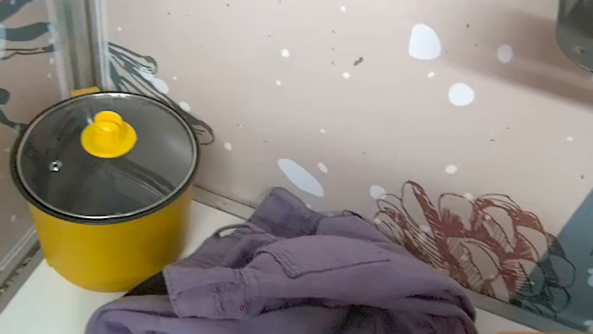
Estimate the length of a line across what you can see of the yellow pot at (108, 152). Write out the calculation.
Actual size ≈ 18.6 cm
Edge pixels: (79, 96), (152, 274)
Size in the image = √((152 − 79)² + (274 − 96)²) = 192 px
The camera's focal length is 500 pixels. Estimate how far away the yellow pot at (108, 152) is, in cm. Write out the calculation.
Distance = focal length × actual size ÷ size in the image = 500 × 18.6 ÷ 192 = 48.4 cm
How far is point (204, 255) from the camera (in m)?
0.468
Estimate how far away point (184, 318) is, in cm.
40.4
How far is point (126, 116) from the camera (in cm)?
51.1
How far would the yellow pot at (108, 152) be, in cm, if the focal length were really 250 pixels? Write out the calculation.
Distance = focal length × actual size ÷ size in the image = 250 × 18.6 ÷ 192 = 24.2 cm
